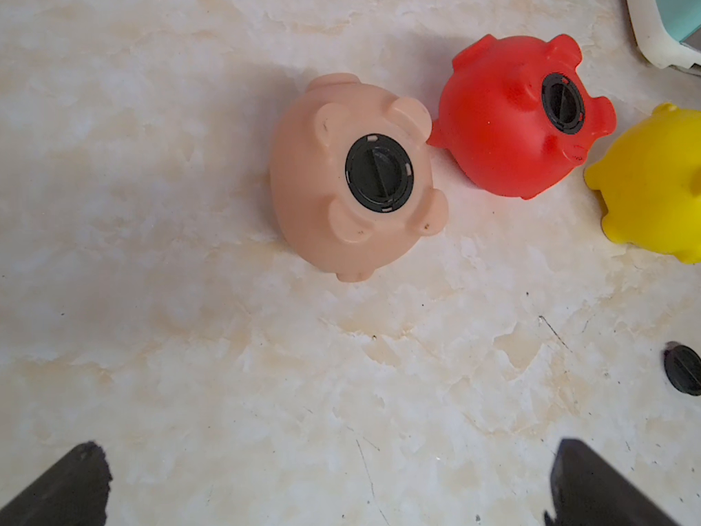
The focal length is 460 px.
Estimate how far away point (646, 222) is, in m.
0.379
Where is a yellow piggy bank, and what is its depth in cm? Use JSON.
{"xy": [679, 181], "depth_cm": 35.4}
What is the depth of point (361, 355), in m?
0.321
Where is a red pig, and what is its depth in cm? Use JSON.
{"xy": [519, 127], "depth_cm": 31.8}
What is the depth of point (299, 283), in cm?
32.7
